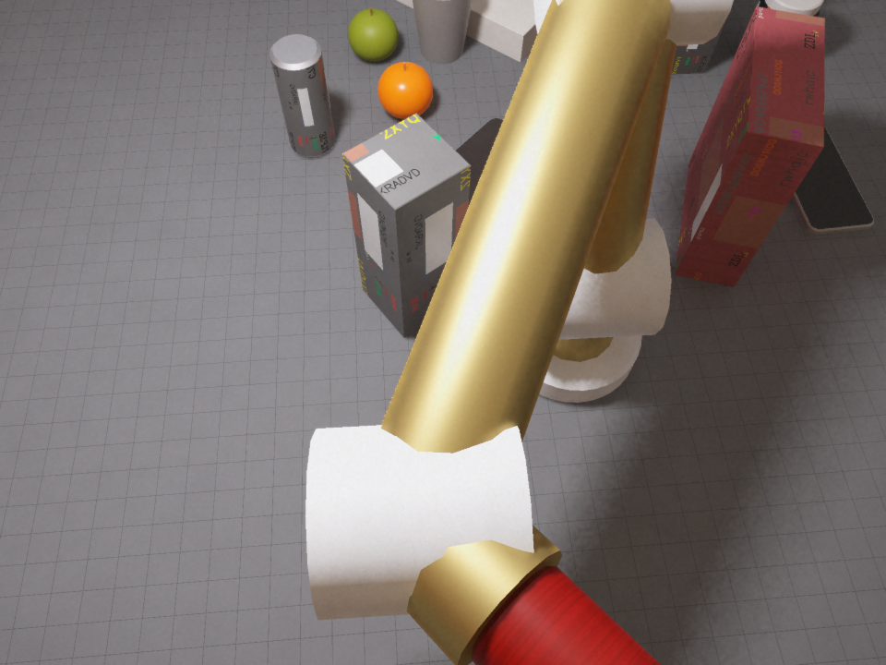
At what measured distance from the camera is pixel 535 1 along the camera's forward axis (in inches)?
21.04

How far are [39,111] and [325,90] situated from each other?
374 millimetres

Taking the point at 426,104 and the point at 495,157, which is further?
the point at 426,104

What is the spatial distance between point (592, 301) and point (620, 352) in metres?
0.121

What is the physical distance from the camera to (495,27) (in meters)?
0.934

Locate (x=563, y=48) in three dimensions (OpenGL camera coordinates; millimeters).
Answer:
(71, 168, -441)

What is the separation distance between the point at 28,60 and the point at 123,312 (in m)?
0.421

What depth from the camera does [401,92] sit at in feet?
2.792

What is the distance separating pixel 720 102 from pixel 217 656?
2.289 feet

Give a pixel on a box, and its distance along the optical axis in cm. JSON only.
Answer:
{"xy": [754, 145], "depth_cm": 61.9}

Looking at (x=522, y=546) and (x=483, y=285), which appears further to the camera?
(x=483, y=285)

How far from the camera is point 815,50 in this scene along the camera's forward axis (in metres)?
0.659

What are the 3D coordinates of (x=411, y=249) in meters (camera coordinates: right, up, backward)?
(-0.027, 0.070, -0.632)

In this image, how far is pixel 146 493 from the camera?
0.668 m

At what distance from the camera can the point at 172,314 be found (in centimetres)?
76.1

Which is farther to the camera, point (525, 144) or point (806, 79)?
point (806, 79)

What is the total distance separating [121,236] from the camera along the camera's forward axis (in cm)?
80.8

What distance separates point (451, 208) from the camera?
625 mm
